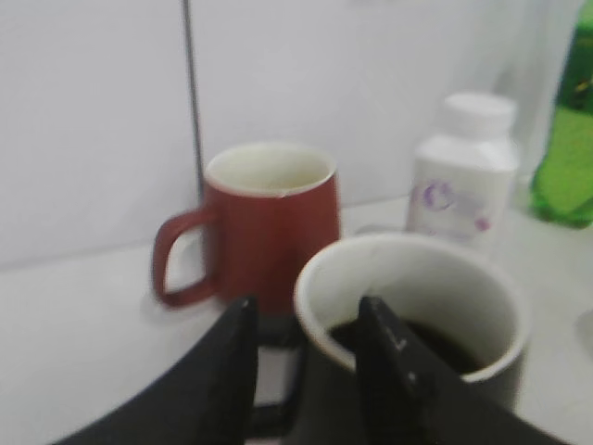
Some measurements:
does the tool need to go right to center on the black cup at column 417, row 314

yes

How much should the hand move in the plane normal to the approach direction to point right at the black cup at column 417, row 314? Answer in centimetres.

right by 5.1, down by 4.3

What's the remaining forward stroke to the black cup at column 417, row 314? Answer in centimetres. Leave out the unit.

7.6

